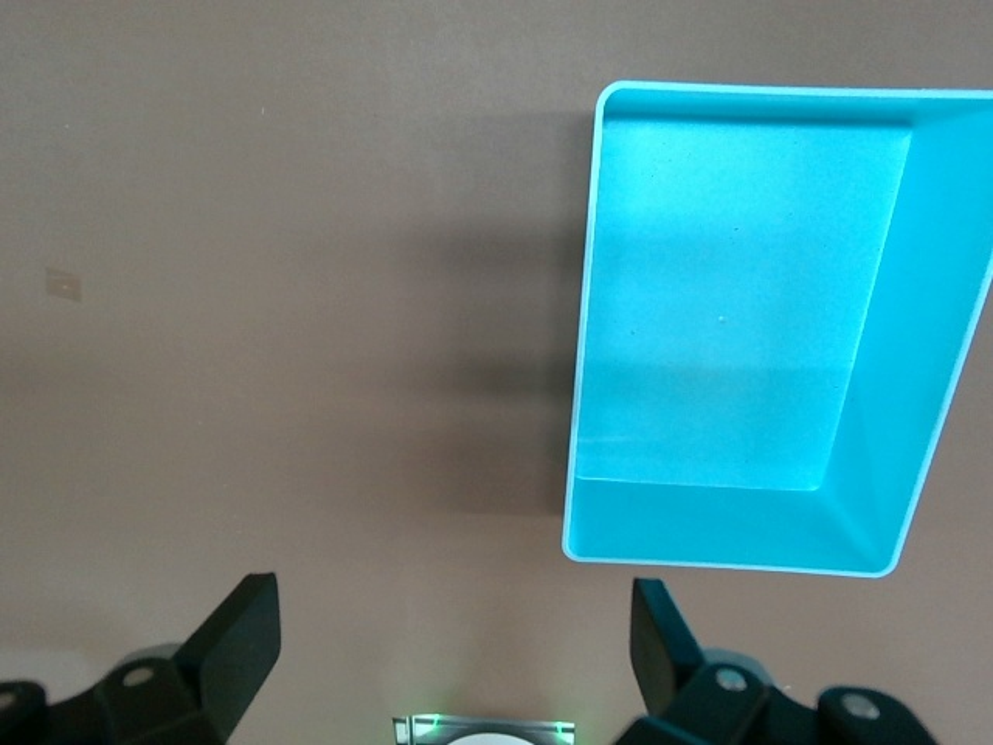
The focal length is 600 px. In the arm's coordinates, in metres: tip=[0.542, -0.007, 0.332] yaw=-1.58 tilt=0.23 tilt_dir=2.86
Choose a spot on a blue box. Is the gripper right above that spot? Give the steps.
Blue box: at (792, 239)
Spot straight below the gripper: (508, 310)
Gap right in the picture ~ 0.215 m
Gap up in the picture ~ 0.055 m
Picture right, in the arm's axes = (cos(yaw), sin(yaw)) = (cos(-1.58), sin(-1.58)) = (-0.009, -1.000)
Picture up, in the arm's axes = (-sin(yaw), cos(yaw)) = (1.000, -0.009)
Move = gap right * picture right + gap up * picture up = 0.215 * (-0.009, -1.000) + 0.055 * (1.000, -0.009) = (0.053, -0.215) m
New position = tip + move = (0.542, -0.007) + (0.053, -0.215) = (0.595, -0.222) m
Distance to move = sqrt(0.053**2 + (-0.215)**2) = 0.221 m
Lined up (within 0.02 m)? 0.221 >= 0.02, so no
